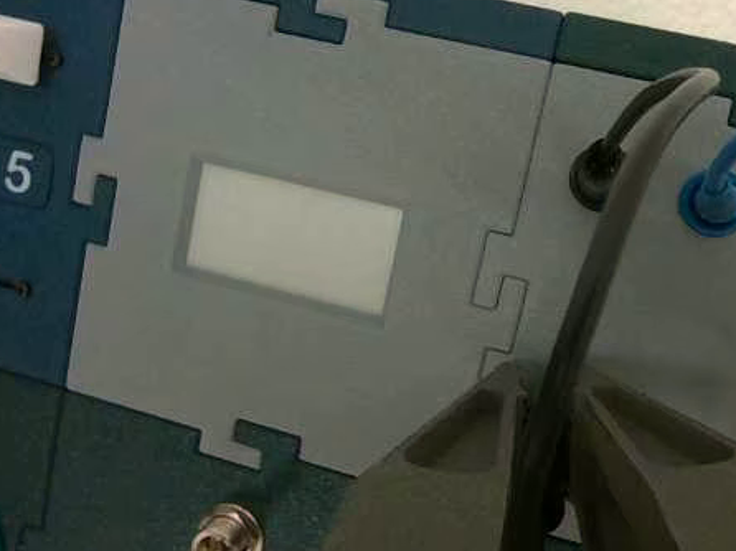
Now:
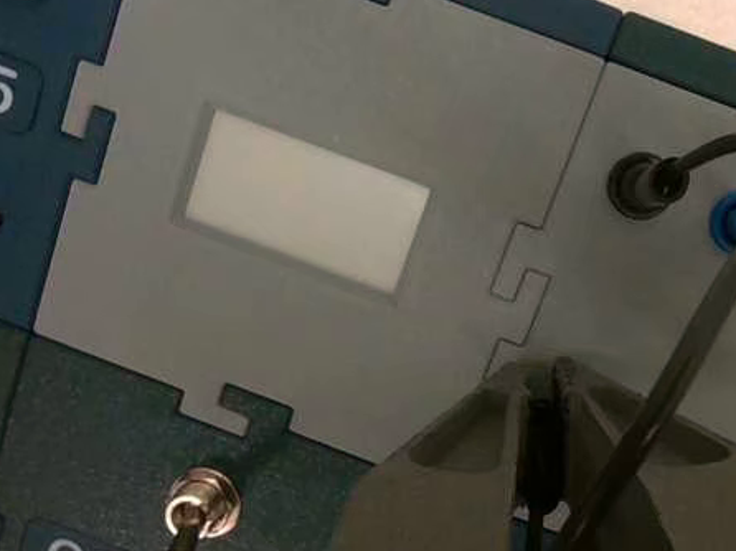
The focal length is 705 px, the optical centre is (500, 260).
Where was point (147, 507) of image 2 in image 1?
[179, 546]
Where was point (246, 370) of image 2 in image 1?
[255, 404]
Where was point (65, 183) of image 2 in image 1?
[80, 249]
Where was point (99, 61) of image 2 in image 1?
[99, 134]
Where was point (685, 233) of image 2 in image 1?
[656, 222]
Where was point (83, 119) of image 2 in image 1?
[90, 188]
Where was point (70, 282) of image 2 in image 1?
[92, 339]
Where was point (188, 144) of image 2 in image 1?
[181, 198]
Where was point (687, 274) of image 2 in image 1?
[665, 262]
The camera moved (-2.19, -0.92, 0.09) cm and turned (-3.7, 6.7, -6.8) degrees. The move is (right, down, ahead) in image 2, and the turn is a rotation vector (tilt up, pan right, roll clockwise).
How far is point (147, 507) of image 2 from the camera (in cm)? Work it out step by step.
In image 1: (179, 546)
Lens distortion: small
With the camera's turn undone = (179, 546) rotated by (3.7, -6.7, 6.8) degrees = (51, 465)
Shift in x = 51 - 147 = -96 px
Pixels from centre = 51 - 500 = -449 px
Depth = (focal length · move right - pixels from centre · move ahead) / shift = (705 · (-2.19) - (-449) · 0.09) / (-96) = (-1543.95 - (-40.41)) / (-96) = -1503.54 / (-96) = 15.7 cm
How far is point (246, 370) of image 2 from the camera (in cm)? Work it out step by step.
In image 1: (255, 404)
Lens distortion: small
With the camera's turn undone = (255, 404) rotated by (3.7, -6.7, 6.8) degrees = (148, 327)
Shift in x = 148 - 246 = -98 px
Pixels from centre = 148 - 500 = -352 px
Depth = (focal length · move right - pixels from centre · move ahead) / shift = (705 · (-2.19) - (-352) · 0.09) / (-98) = (-1543.95 - (-31.68)) / (-98) = -1512.27 / (-98) = 15.4 cm
